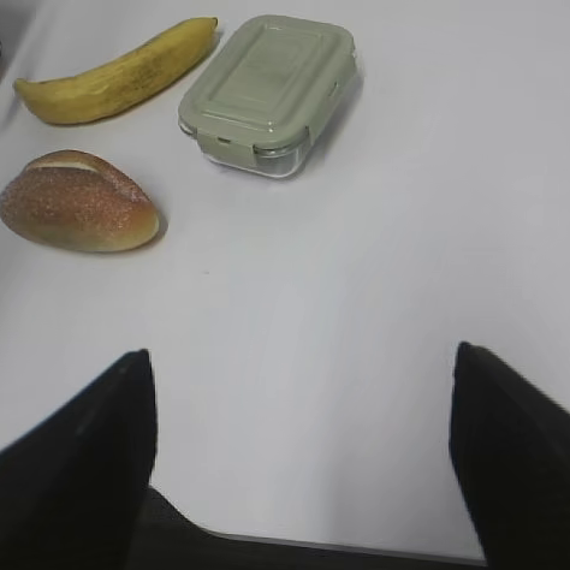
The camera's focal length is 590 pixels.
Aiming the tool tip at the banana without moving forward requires 15 cm left and 1 cm up.
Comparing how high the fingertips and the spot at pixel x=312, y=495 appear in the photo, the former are higher.
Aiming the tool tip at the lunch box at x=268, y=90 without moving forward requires 2 cm left and 1 cm up.
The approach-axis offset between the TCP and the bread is 28 cm.
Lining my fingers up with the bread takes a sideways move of 14 cm left.
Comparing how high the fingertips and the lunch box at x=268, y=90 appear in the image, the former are lower.
